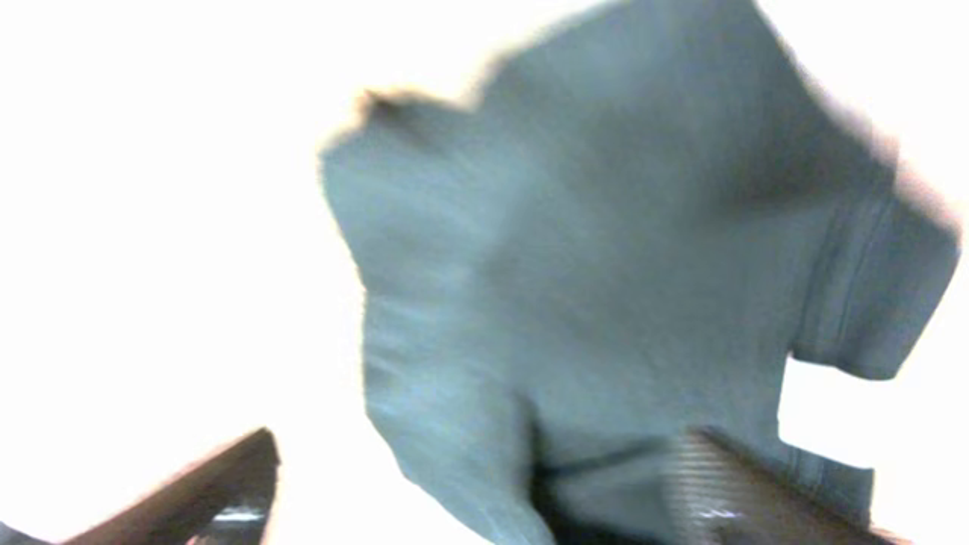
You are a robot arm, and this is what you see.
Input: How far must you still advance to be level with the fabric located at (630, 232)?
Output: 0.110 metres
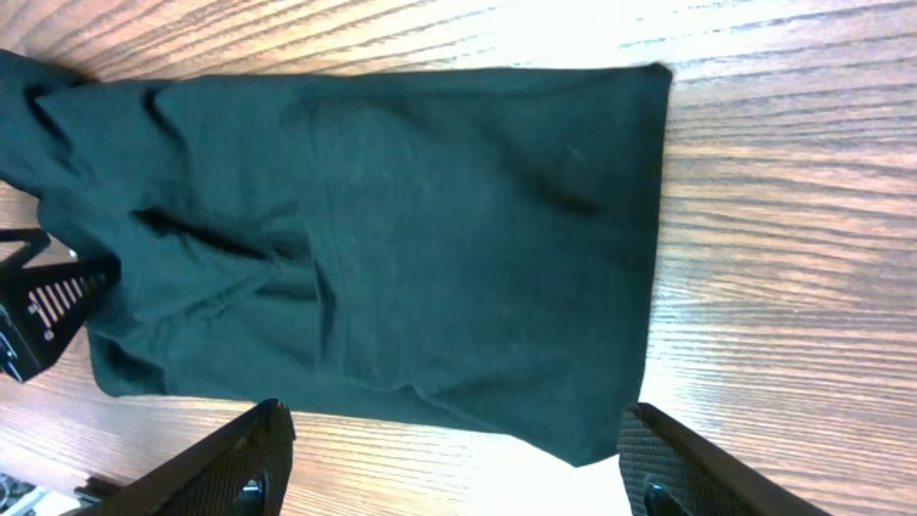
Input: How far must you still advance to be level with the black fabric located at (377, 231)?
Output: 0.160 metres
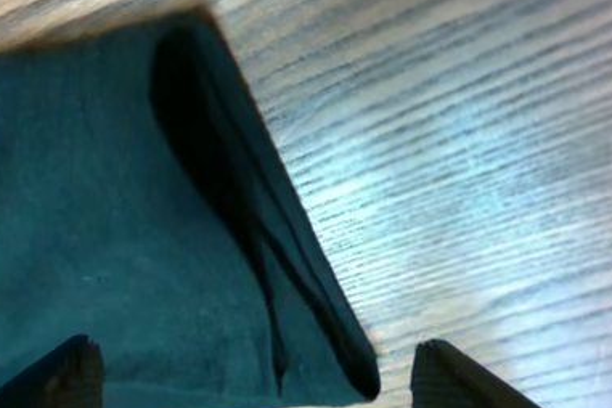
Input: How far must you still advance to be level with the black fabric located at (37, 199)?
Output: 0.083 metres
